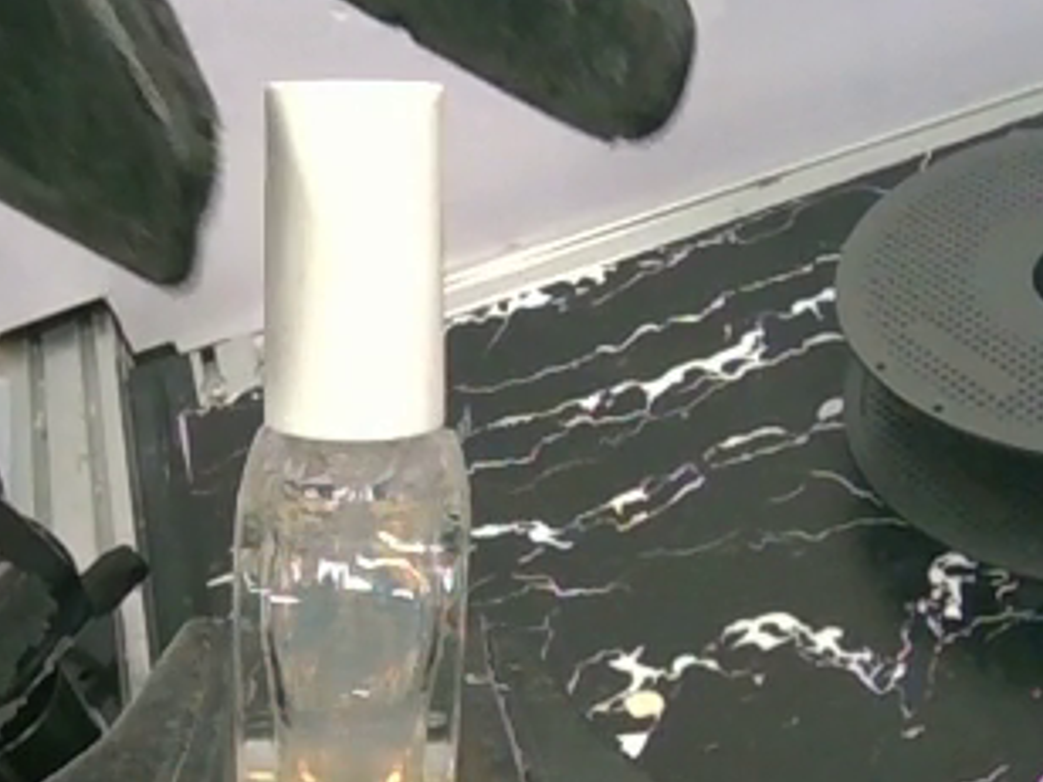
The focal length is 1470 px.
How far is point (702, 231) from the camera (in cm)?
73.5
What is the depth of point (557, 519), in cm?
62.0
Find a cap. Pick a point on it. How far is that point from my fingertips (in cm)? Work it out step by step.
Where the fingertips would meet: at (304, 632), depth ≈ 14.9 cm
Cap: at (353, 333), depth ≈ 12.3 cm
Forward = object depth - fingertip depth = 12.3 - 14.9 = -2.6 cm
Right of the fingertips ≈ 0.5 cm
Down from the fingertips ≈ -2.8 cm
Distance = √(forward² + right² + down²) = √((-2.6)² + 0.5² + (-2.8)²) = 3.9 cm
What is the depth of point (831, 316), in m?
0.666
